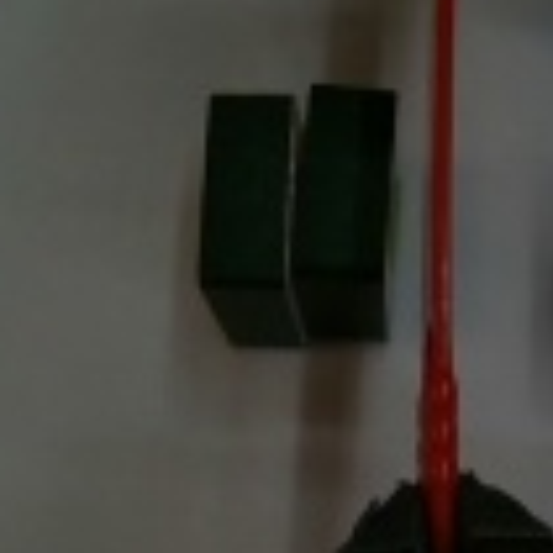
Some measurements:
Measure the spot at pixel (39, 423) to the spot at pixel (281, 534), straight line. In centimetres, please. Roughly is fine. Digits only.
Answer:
7
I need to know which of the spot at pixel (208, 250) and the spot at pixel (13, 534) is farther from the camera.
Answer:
spot at pixel (13, 534)
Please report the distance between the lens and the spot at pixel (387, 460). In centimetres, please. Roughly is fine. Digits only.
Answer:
21
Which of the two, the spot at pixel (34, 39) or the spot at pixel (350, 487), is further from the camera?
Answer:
spot at pixel (34, 39)
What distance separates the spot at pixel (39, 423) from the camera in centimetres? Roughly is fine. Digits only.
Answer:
23
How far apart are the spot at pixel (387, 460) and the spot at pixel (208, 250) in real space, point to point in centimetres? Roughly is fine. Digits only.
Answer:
6
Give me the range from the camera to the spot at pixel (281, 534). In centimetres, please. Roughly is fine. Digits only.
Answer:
21
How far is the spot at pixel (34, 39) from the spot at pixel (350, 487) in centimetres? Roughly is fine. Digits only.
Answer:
14
